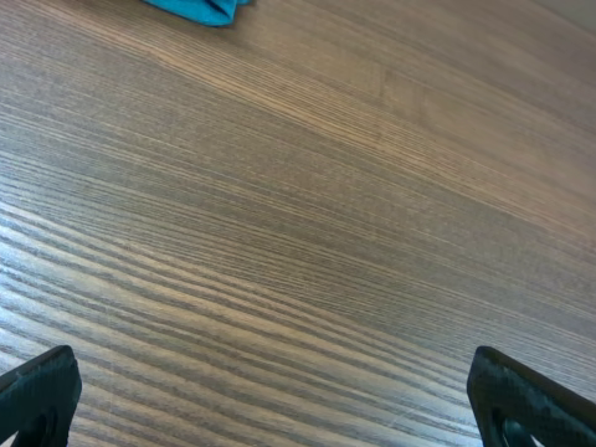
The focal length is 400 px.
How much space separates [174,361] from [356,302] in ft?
0.33

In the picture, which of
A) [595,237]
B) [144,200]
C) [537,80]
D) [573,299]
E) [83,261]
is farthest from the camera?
[537,80]

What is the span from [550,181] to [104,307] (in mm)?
354

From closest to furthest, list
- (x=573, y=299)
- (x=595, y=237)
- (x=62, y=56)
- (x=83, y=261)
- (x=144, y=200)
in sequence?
(x=83, y=261), (x=144, y=200), (x=62, y=56), (x=573, y=299), (x=595, y=237)

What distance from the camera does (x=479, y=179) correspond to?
1.028ft

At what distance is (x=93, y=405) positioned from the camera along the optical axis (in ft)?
0.50

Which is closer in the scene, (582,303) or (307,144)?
(307,144)

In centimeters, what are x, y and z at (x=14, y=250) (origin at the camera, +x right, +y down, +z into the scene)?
(-12.2, 1.2, 16.6)

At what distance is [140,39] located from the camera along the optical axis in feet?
0.82

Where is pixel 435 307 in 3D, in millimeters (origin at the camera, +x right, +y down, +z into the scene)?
(80, 49, 240)

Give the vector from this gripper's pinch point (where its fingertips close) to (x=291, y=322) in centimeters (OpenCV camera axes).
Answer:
(0.2, 1.5, 10.5)

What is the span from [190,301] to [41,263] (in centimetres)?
6.6

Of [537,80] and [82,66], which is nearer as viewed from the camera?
[82,66]

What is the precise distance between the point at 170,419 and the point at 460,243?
0.673 ft

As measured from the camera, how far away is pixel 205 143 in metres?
0.23

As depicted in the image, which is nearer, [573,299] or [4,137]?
[4,137]

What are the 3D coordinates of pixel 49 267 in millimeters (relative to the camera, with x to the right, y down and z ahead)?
(-108, 19, 169)

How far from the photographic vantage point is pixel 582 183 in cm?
36.8

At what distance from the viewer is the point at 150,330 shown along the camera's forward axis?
173 millimetres

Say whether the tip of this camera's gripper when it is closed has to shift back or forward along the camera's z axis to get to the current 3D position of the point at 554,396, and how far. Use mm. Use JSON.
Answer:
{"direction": "back", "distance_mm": 24}

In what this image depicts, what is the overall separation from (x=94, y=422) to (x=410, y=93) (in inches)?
12.16

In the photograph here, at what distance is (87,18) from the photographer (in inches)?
9.49

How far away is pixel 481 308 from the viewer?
253 mm

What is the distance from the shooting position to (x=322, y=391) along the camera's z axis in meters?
0.19

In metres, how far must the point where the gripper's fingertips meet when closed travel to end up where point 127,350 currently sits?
0.10

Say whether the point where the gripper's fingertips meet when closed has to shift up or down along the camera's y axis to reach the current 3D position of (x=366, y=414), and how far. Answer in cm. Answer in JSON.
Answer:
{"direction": "down", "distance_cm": 5.7}

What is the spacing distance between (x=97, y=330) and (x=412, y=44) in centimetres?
34.9
